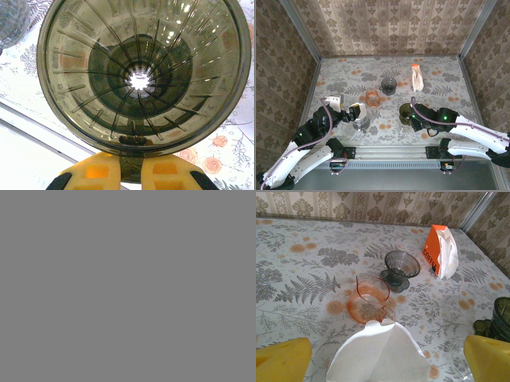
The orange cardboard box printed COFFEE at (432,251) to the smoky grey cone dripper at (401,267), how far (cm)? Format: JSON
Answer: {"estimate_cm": 16.6}
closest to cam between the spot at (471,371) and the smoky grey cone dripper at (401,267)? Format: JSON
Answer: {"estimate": "spot at (471,371)"}
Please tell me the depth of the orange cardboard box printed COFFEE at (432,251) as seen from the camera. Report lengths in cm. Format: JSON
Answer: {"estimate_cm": 55.5}
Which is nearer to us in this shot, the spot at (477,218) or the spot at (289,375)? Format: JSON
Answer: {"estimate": "spot at (289,375)"}
